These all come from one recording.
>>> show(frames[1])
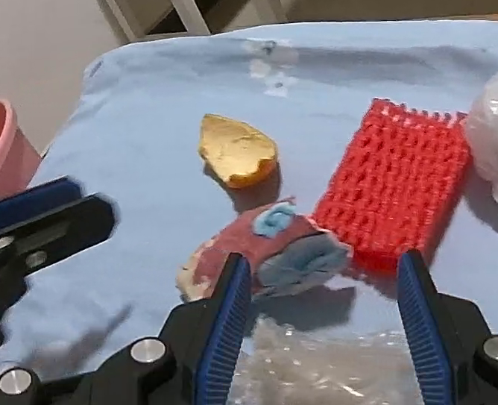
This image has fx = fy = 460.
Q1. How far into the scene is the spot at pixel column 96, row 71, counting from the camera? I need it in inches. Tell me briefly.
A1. Roughly 16.4 inches.

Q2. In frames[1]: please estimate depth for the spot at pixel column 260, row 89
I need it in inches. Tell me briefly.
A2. Approximately 12.4 inches.

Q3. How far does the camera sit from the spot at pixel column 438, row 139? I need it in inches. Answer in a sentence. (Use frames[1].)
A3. The camera is 8.2 inches from the spot at pixel column 438, row 139.

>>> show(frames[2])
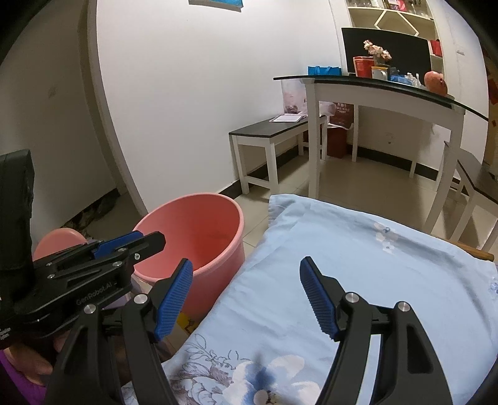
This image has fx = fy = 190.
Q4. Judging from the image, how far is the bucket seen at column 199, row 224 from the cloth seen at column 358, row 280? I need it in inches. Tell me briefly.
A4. Somewhere around 13.7 inches.

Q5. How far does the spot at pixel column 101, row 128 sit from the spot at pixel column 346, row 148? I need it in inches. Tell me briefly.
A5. Approximately 95.4 inches.

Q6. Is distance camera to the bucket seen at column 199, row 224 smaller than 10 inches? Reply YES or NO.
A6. NO

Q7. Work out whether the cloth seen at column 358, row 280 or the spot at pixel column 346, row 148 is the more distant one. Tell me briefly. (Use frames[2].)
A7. Looks like the spot at pixel column 346, row 148.

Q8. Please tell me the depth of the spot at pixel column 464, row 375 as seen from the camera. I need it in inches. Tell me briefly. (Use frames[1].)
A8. The depth is 2.8 inches.

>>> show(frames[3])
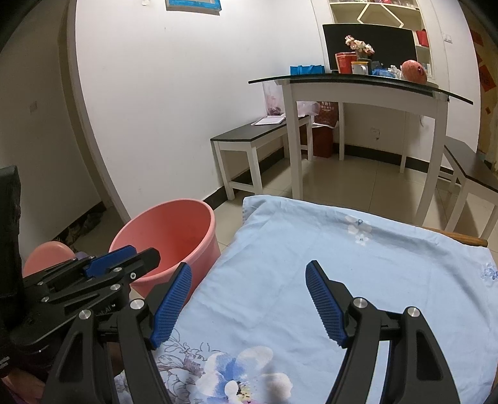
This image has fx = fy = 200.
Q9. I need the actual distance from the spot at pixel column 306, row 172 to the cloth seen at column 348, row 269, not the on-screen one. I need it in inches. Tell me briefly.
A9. The distance is about 56.6 inches.

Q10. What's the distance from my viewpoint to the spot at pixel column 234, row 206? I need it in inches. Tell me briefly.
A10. Looks like 52.2 inches.

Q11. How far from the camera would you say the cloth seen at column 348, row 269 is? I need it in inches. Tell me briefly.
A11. It's roughly 9.6 inches from the lens.

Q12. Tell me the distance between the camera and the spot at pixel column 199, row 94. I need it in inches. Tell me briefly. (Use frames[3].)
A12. I'd estimate 40.3 inches.

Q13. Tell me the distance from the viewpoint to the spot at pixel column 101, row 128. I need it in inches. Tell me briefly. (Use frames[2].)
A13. Its depth is about 51.4 inches.

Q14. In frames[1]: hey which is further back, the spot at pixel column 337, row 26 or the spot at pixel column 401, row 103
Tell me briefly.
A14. Farther: the spot at pixel column 337, row 26

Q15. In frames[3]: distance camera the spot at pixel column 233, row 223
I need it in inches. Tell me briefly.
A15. It's about 46.4 inches away.

